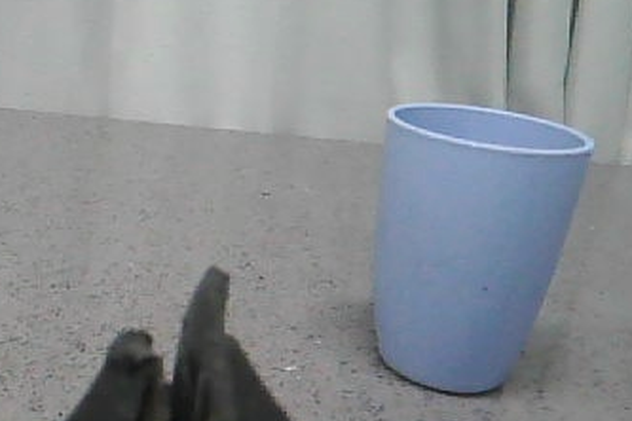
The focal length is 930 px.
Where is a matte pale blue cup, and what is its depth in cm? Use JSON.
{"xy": [481, 183], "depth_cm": 33.8}
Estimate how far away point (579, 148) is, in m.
0.342
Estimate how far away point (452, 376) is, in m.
0.372
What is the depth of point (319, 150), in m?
0.761
